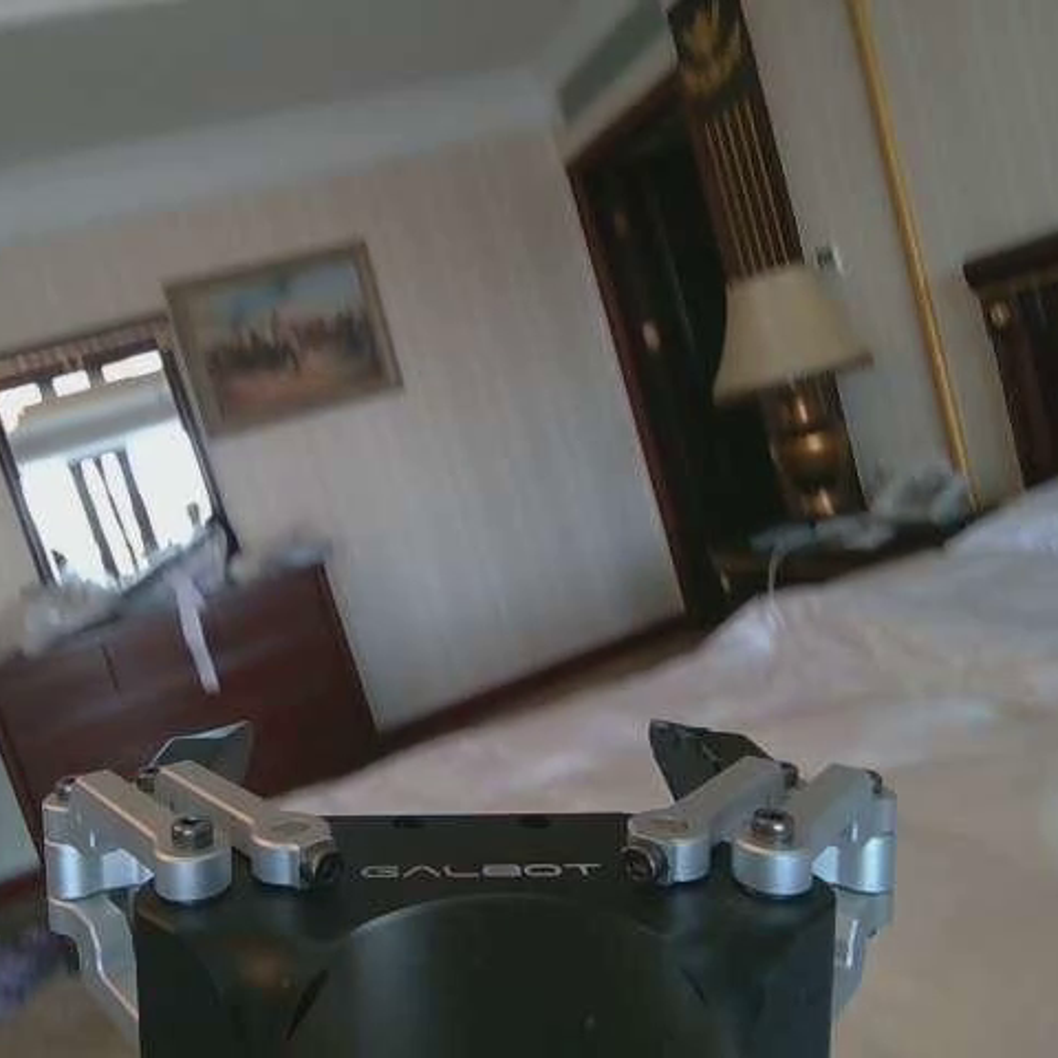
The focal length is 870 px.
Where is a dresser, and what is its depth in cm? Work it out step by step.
Location: (173, 686)
Edges: (4, 763), (353, 659)
Size in pixels = sqrt((353 - 4)^2 + (763 - 659)^2) = 364 px
Real size ≈ 116.0 cm
Distance = focal length * real size / size in pixels = 870 * 116.0 / 364 = 277.3 cm
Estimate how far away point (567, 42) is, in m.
3.395
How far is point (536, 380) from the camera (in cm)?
373.3
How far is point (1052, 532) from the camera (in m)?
1.681
